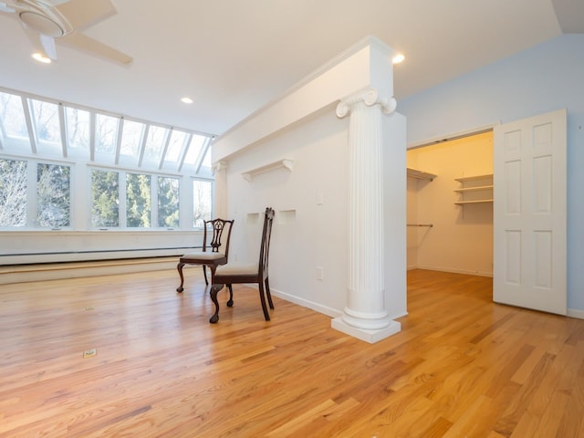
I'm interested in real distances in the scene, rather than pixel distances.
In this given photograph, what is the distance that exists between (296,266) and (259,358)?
1.34 meters

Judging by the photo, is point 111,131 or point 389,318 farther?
point 111,131

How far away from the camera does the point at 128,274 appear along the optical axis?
506cm

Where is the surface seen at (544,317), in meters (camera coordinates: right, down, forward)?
(2.45, 0.95, 2.58)

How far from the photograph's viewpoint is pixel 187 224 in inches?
275

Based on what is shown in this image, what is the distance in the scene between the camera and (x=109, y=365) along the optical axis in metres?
1.69

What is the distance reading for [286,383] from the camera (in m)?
1.48

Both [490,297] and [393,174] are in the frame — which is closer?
[393,174]

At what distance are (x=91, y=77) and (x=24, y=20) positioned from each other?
6.72ft

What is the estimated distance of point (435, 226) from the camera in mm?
5375

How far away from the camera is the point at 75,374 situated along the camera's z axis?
5.20 feet

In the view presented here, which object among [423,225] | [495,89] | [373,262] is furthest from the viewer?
[423,225]

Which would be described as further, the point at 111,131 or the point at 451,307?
the point at 111,131

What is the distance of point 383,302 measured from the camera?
2189 millimetres

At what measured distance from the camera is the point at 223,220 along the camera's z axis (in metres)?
4.21

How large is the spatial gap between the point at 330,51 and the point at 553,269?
325cm

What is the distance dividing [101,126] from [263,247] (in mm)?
5257

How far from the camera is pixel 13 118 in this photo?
4891mm

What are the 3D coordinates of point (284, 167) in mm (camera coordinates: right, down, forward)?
(-93, -619, 3191)

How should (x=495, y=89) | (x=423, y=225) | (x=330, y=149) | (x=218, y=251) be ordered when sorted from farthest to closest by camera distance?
(x=423, y=225) → (x=218, y=251) → (x=495, y=89) → (x=330, y=149)

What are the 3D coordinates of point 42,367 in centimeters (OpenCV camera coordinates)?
(-157, 93, 167)

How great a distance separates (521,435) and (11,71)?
607 centimetres

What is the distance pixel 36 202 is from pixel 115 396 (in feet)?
18.8
